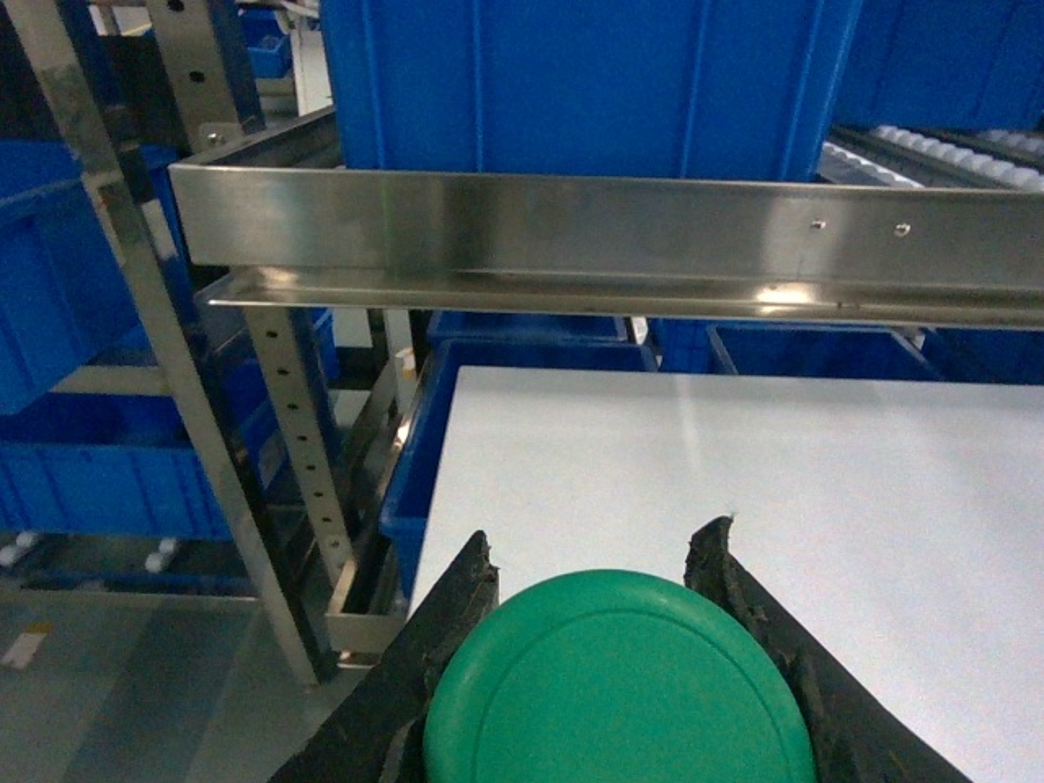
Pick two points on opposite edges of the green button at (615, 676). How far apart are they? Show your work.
True size ≈ 3.5 cm
Edges: (442, 676), (783, 676)
Size in the image = 783 - 442 = 341 px
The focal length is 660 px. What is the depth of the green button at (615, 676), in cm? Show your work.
Depth = focal length * true size / size in the image = 660 * 3.5 / 341 = 6.8 cm
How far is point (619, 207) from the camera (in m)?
0.419
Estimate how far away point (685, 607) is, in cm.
7.2
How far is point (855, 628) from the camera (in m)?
0.376
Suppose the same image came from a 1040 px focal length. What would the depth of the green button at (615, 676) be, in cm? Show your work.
Depth = focal length * true size / size in the image = 1040 * 3.5 / 341 = 10.7 cm
